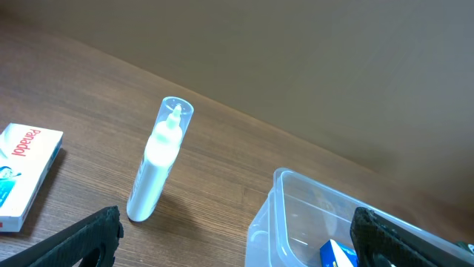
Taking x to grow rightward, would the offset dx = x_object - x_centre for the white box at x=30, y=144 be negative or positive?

negative

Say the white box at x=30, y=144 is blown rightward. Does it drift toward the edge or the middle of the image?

the middle

